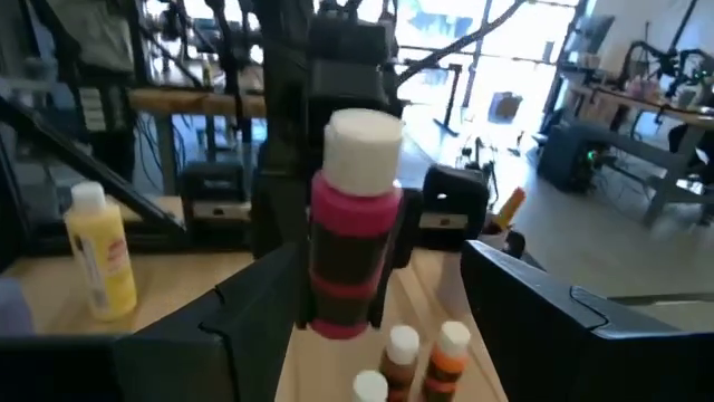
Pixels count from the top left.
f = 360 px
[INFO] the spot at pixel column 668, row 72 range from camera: 3.04 meters
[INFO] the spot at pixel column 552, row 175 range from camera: 3.31 meters
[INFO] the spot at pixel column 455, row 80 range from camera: 4.83 meters
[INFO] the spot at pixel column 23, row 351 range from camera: 0.03 meters
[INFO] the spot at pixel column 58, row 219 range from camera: 0.57 meters
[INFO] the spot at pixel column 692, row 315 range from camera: 1.87 meters
